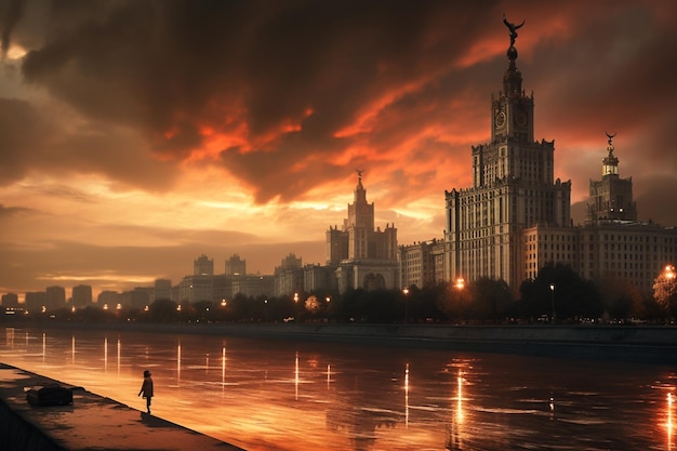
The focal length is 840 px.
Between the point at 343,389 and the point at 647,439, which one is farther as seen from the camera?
the point at 343,389

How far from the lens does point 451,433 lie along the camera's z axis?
31.4 meters

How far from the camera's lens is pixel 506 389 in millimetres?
47219

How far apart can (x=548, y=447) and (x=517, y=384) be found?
2246cm

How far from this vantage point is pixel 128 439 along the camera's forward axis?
88.4 ft

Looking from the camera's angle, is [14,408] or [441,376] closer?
[14,408]

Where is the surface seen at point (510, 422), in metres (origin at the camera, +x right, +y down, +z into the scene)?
(7.03, 8.02, 34.19)

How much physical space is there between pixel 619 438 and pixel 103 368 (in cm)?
4827

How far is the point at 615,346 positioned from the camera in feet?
221

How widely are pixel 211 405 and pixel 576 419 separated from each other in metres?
17.4

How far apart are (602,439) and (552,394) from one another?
49.6ft

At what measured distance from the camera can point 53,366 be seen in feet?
236

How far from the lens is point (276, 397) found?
4459 cm

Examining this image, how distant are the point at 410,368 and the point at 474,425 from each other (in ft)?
106

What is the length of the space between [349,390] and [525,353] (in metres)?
35.3

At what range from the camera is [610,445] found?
28594mm

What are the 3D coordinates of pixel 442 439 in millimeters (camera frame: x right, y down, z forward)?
(3711, 7615, 29828)

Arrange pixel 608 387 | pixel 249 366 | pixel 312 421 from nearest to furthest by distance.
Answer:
pixel 312 421, pixel 608 387, pixel 249 366

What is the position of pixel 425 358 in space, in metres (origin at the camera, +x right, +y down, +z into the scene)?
(8.10, 12.37, 78.00)

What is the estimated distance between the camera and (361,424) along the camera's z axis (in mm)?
34062

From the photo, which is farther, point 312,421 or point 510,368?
point 510,368

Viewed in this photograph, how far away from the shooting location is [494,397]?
43562 mm

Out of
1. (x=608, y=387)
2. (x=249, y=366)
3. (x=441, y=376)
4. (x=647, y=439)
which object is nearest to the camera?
(x=647, y=439)
